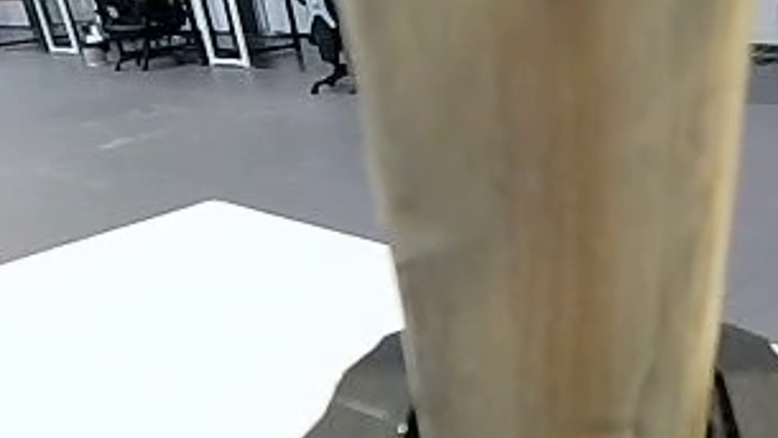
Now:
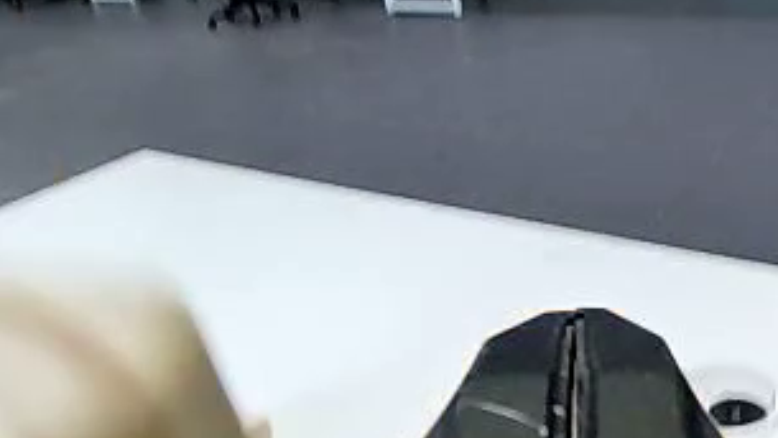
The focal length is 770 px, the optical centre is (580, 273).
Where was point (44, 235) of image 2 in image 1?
[105, 262]
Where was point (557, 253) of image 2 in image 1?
hidden
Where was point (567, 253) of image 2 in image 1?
hidden
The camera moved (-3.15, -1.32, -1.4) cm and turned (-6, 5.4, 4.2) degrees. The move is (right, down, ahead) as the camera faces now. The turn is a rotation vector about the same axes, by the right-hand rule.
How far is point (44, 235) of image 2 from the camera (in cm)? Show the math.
Same point in image 1: (105, 262)
Lens distortion: small
With the camera's turn undone = (105, 262) rotated by (6, -5.4, -4.2) degrees = (-7, 218)
Parallax in x = -7 - 44 = -51 px
Pixels from centre = -7 - 580 = -587 px
Depth = (focal length · move right - pixels from centre · move ahead) / parallax = (770 · (-3.15) - (-587) · (-1.4)) / (-51) = (-2425.5 - 821.8) / (-51) = -3247.3 / (-51) = 63.7 cm
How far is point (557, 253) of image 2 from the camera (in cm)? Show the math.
Same point in image 1: hidden, so can't triangulate
Estimated depth ≈ 53.1 cm
